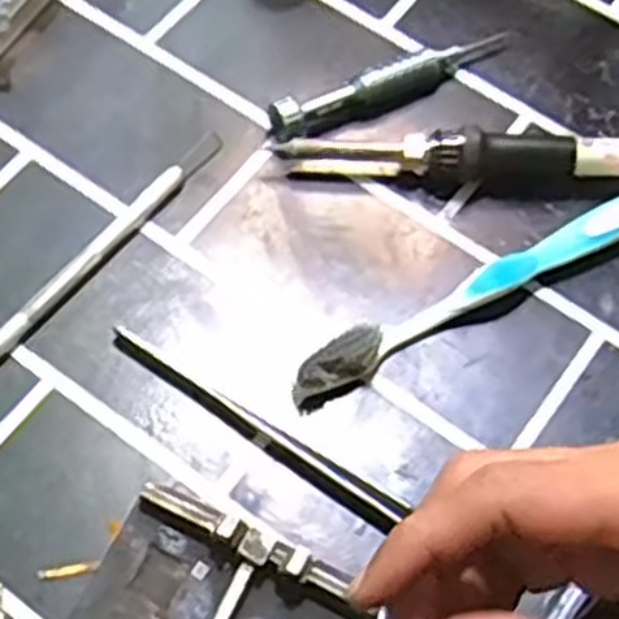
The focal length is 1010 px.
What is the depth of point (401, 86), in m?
0.41
